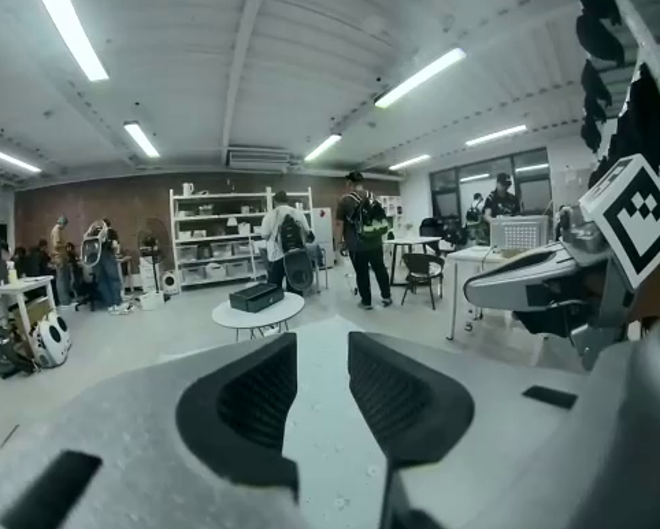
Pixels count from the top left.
[request] Say whether the spot at (479, 165) is located less than 270 cm from the camera that shot this.
[reply] no
[request] Which is more close to camera, the spot at (466, 125) or the spot at (351, 47)?
[reply] spot at (351, 47)
[request] Next, the distance between the spot at (479, 165) and the spot at (233, 150). Use centimetres. Digits only.
[reply] 583
[request] What depth would a depth sensor at the camera report for the spot at (155, 215)? Use centimetres. Digits only.
[reply] 352
[request] Okay, the spot at (251, 218) versus the spot at (233, 150): which one's closer to the camera?
[reply] spot at (233, 150)
